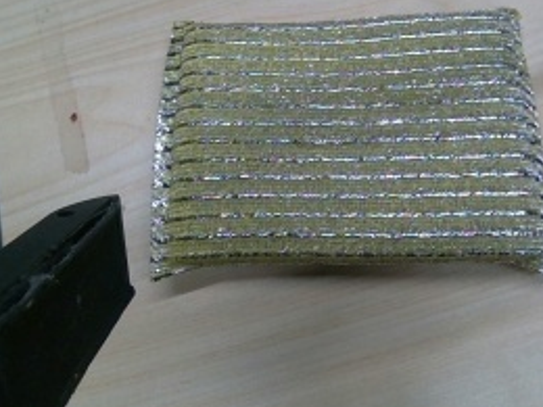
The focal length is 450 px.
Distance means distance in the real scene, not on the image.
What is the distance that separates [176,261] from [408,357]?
81 mm

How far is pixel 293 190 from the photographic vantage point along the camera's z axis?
153 millimetres

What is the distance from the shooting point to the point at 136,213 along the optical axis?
16.6 centimetres

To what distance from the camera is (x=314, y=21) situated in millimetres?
174

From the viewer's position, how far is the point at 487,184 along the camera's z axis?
5.86 inches

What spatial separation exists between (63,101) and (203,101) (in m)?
0.058

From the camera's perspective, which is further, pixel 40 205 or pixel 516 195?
pixel 40 205

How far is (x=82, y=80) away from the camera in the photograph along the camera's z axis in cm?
18.2

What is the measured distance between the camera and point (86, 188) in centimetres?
17.1

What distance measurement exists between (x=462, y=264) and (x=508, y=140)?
0.154ft

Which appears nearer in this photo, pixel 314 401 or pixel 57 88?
pixel 314 401

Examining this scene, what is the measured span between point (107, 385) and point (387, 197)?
0.111 metres

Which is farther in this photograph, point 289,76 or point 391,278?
point 289,76

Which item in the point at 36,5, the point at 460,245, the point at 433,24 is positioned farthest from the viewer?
the point at 36,5

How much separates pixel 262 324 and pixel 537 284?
91mm

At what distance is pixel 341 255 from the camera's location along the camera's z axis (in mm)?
143

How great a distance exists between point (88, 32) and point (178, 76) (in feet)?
0.153

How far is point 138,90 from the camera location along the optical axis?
0.583ft

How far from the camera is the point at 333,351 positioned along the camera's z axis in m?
0.146

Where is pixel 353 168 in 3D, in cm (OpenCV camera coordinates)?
(2.9, -1.2, 15.4)

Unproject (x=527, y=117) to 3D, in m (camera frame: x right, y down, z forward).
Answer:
(0.091, -0.031, 0.154)

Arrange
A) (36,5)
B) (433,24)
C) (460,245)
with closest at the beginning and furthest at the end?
(460,245)
(433,24)
(36,5)

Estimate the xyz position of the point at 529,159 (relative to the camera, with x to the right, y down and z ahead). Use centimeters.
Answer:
(8.9, -1.5, 14.9)
